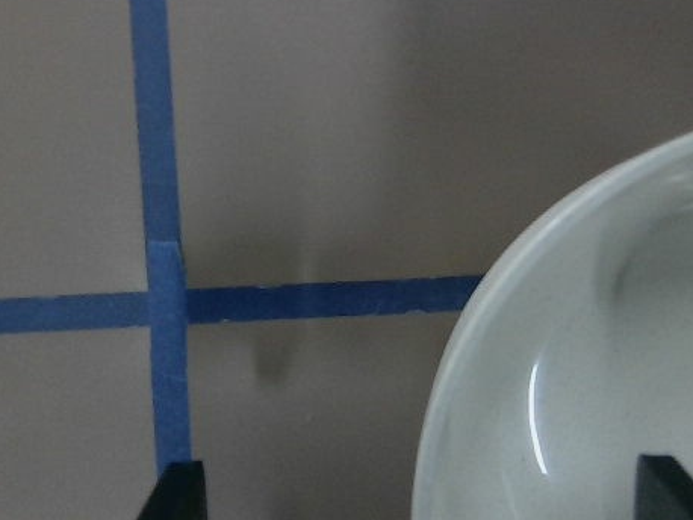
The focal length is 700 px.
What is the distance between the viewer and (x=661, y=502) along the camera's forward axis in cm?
13.3

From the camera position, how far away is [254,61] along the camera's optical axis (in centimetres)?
18.5

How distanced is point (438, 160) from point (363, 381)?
2.56 inches

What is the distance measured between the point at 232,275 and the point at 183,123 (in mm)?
43

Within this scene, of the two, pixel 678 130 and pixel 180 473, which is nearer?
pixel 180 473

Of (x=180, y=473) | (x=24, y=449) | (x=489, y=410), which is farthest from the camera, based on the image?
(x=24, y=449)

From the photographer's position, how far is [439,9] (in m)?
0.184

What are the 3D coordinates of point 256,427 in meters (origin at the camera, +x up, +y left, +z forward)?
(-0.047, 0.025, 0.201)

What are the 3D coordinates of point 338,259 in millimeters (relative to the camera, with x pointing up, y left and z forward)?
(0, 2, 194)

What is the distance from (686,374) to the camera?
19.7cm

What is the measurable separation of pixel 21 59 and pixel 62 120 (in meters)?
0.019

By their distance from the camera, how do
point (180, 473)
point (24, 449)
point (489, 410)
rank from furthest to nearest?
1. point (24, 449)
2. point (489, 410)
3. point (180, 473)

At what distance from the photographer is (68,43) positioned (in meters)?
0.184

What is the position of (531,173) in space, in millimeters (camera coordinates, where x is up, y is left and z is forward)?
(24, -51, 192)

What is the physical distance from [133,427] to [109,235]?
0.054 m

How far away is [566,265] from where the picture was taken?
0.575ft

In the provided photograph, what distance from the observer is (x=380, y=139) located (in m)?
0.189

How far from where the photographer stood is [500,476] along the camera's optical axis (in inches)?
7.25

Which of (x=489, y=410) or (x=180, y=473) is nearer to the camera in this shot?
(x=180, y=473)

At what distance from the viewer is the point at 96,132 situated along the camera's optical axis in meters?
0.187

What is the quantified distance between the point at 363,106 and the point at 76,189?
81 mm

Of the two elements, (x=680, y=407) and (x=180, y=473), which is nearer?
(x=180, y=473)

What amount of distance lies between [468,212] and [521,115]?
30mm
